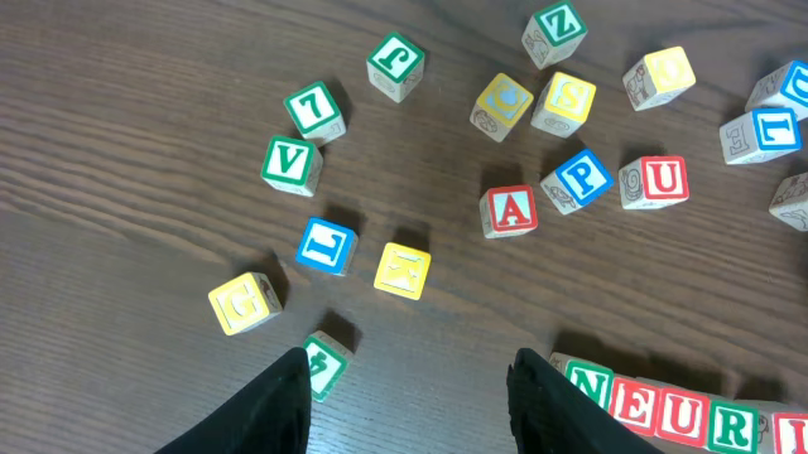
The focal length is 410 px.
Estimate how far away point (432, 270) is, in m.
0.289
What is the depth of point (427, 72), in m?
0.312
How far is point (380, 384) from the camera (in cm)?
27.7
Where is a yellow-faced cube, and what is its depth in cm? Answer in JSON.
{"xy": [245, 303], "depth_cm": 25.4}
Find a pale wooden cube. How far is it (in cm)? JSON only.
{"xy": [553, 33], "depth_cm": 28.7}
